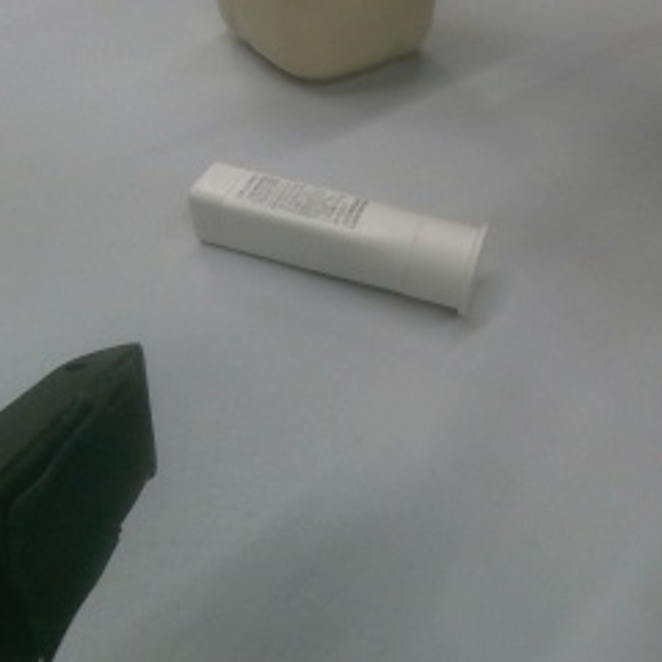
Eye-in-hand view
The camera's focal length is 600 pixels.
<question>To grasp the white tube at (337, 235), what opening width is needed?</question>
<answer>2.4 cm</answer>
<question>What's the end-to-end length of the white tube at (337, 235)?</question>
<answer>8.8 cm</answer>
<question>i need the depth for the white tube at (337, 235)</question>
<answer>17.2 cm</answer>
